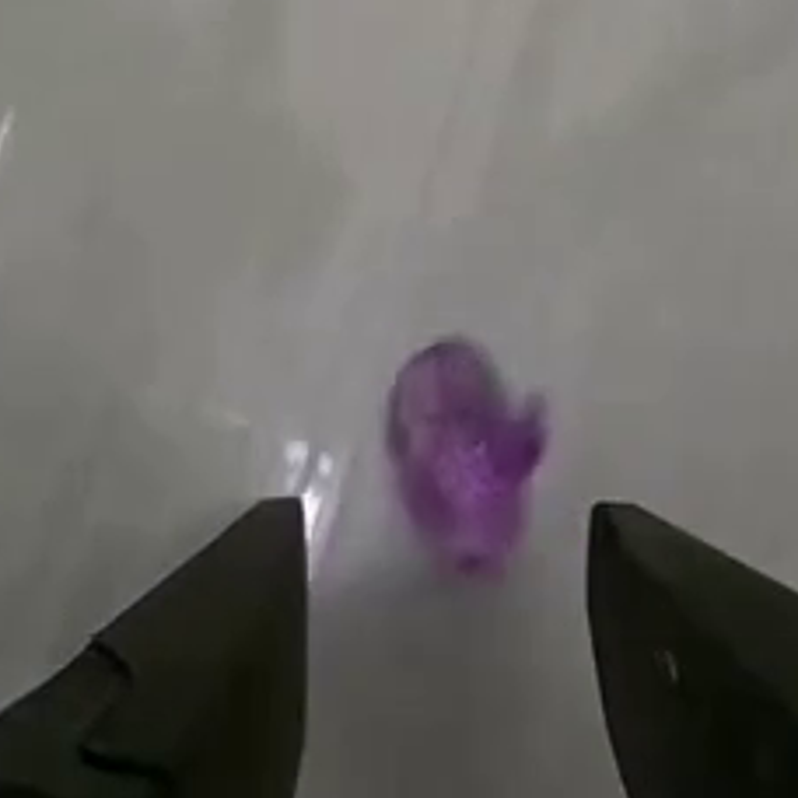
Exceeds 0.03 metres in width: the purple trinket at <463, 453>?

no

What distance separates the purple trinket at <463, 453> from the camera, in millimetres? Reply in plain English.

In camera coordinates, the purple trinket at <463, 453> has a depth of 126 millimetres.

